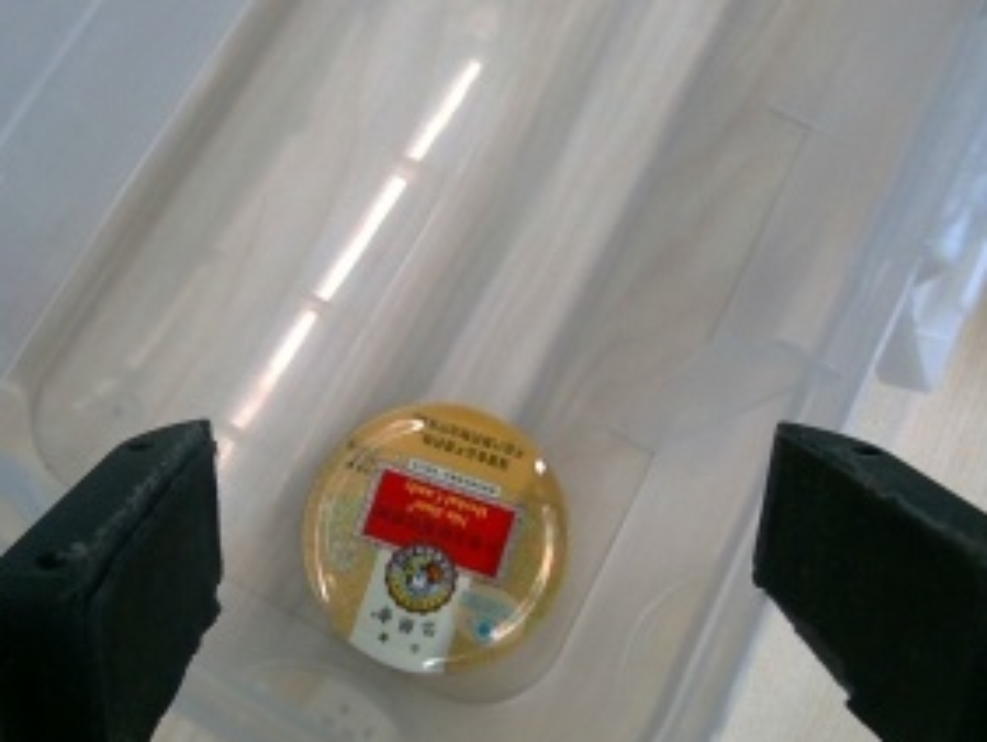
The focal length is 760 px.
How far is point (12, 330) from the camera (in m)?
0.237
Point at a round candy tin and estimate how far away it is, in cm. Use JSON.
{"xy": [435, 519], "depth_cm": 19.8}
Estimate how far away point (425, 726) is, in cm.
21.3
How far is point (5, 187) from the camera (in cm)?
24.7
